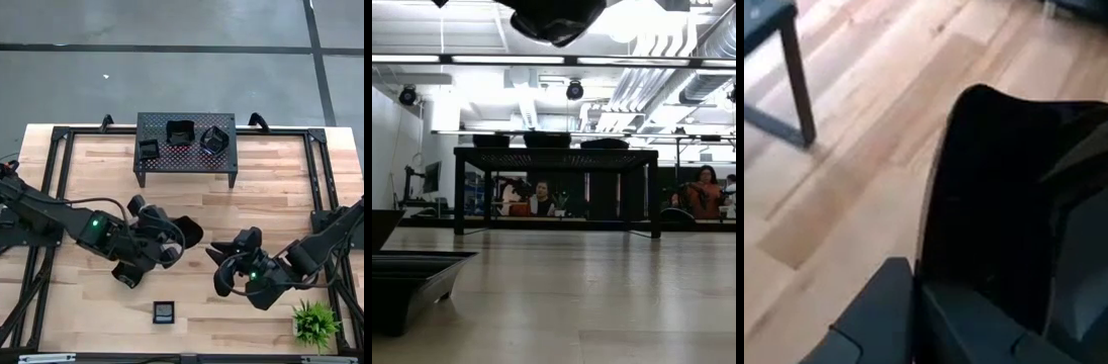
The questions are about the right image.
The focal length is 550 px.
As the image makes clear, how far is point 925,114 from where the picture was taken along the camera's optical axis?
18.63 inches

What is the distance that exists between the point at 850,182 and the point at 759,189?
0.230 ft

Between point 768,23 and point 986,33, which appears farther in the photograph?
point 986,33

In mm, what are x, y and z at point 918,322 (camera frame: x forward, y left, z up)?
(90, 1, -23)

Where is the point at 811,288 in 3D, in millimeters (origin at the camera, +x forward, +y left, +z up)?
(367, 79, -72)

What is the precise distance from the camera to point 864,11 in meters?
0.56

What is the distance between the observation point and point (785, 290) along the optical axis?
365mm

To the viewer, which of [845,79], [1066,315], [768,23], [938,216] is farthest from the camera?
[845,79]

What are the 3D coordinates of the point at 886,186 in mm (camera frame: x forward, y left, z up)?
(424, 32, -3)

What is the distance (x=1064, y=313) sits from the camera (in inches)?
5.73

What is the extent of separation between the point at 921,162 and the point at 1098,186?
11.77 inches

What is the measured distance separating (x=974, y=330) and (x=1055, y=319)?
0.07m

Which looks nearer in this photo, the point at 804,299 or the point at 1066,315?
the point at 1066,315

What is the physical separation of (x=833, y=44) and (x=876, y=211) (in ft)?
0.66

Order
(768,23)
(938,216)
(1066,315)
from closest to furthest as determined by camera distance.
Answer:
(938,216) → (1066,315) → (768,23)

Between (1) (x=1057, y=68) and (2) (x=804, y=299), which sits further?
(1) (x=1057, y=68)

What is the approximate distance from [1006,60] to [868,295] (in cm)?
46.1

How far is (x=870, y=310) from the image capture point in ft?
0.26

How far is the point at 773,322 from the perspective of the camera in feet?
1.15

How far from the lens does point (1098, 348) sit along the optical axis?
14.9cm

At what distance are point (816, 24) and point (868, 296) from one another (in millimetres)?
504

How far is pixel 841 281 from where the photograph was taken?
371mm

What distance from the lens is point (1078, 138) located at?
5.42 inches
